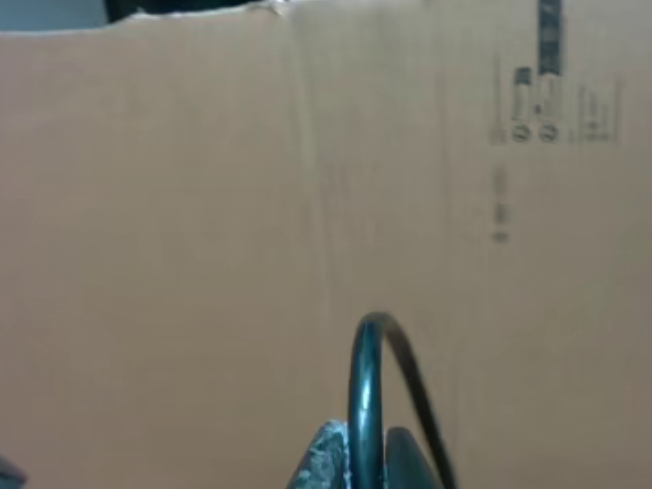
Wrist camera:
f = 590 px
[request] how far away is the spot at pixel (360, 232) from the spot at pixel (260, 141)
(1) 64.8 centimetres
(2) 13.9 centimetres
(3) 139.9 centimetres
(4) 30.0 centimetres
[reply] (2) 13.9 centimetres
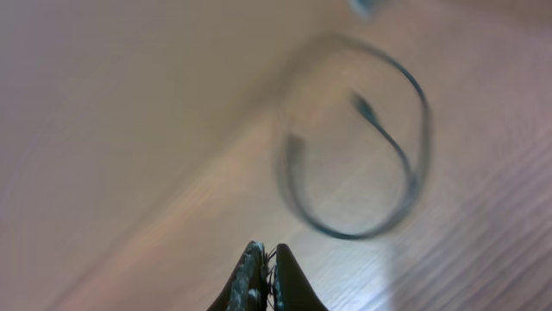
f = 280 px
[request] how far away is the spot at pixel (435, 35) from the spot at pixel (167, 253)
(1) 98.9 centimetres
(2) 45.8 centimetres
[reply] (2) 45.8 centimetres
